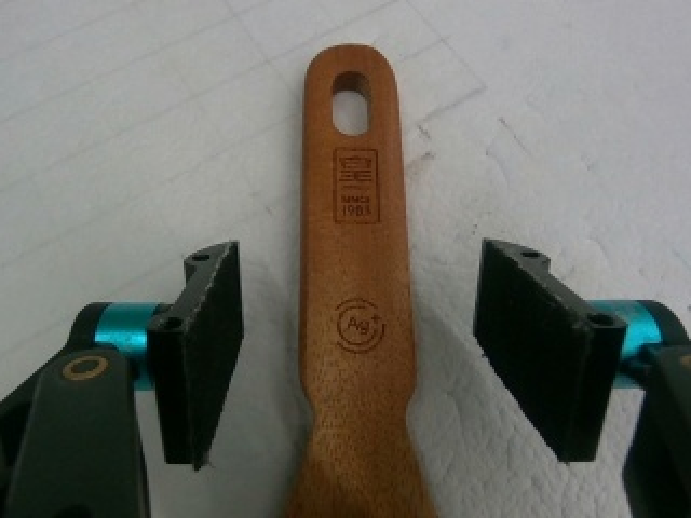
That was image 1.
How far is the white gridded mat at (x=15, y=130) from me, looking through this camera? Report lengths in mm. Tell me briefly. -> Roughly 118 mm.
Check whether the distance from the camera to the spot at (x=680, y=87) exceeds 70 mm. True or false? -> True
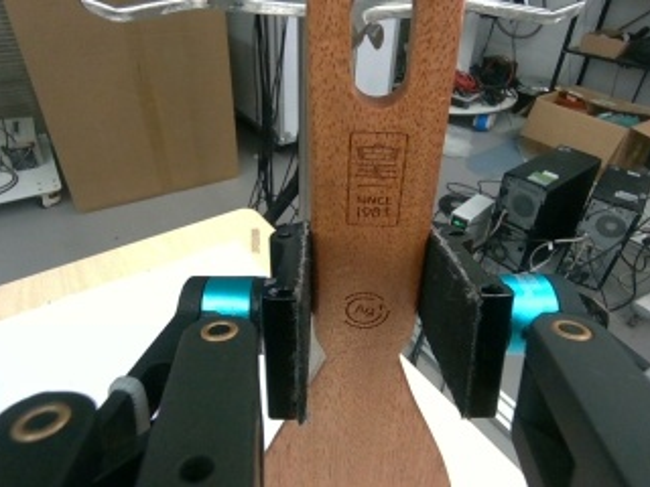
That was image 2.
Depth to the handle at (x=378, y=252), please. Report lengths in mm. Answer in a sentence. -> The depth is 92 mm.
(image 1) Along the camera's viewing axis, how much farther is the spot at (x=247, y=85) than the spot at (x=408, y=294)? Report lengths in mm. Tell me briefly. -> Something like 25 mm.
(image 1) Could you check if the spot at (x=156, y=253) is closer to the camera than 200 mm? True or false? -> True
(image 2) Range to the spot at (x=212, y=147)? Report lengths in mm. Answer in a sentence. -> It's roughly 1974 mm from the lens.
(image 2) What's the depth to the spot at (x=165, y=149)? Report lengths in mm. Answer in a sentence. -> It's 1880 mm away.
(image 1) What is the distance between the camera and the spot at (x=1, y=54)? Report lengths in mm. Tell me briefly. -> 125 mm.
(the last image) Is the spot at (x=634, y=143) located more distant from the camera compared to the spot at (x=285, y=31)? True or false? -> True
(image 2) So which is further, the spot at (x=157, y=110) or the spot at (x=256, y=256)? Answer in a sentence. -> The spot at (x=157, y=110) is the more distant one.
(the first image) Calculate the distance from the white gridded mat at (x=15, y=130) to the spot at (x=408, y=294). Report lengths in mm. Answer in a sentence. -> That's roughly 110 mm.
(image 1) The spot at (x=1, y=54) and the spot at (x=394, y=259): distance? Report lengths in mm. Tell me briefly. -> Around 124 mm, point to point.
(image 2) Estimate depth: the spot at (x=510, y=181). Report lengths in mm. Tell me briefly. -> Depth: 1503 mm.
